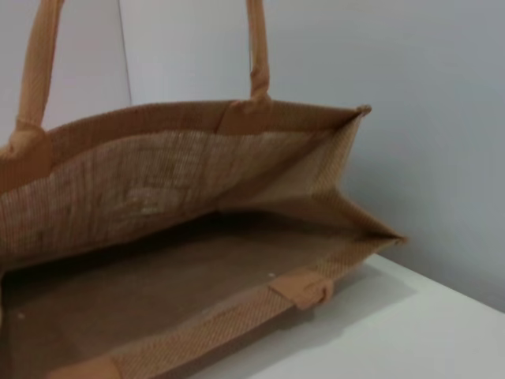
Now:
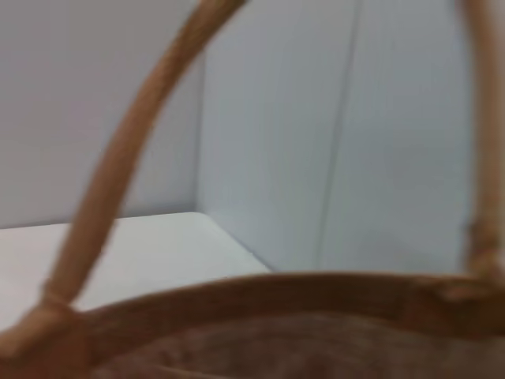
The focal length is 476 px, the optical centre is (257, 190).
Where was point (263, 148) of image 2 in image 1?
[188, 61]
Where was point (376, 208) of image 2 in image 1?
[291, 85]
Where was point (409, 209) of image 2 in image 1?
[316, 76]
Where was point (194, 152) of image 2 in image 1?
[124, 83]
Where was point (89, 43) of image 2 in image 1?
out of view
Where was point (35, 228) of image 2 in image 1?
out of view
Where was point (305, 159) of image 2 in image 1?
[228, 60]
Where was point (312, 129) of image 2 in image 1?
[229, 30]
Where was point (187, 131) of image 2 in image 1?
[114, 62]
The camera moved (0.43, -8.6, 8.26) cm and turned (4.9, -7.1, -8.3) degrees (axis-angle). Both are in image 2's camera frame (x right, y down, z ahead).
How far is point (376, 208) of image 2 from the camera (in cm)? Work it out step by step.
In image 1: (291, 85)
Lens distortion: small
With the camera's turn undone = (291, 85) rotated by (-4.9, 7.1, 8.3) degrees = (362, 136)
Shift in y = 136 − 208 = -72 px
Pixels from centre = 136 − 190 = -54 px
Depth = (focal length × move down − pixels from centre × move ahead) / shift = (476 × (-8.6) − (-54) × 8.26) / (-72) = (-4093.6 − (-446.04)) / (-72) = -3647.56 / (-72) = 50.7 cm
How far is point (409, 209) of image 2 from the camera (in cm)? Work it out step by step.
In image 1: (316, 76)
Lens distortion: small
With the camera's turn undone = (316, 76) rotated by (-4.9, 7.1, 8.3) degrees = (389, 130)
Shift in y = 130 − 209 = -79 px
Pixels from centre = 130 − 190 = -60 px
Depth = (focal length × move down − pixels from centre × move ahead) / shift = (476 × (-8.6) − (-60) × 8.26) / (-79) = (-4093.6 − (-495.6)) / (-79) = -3598 / (-79) = 45.5 cm
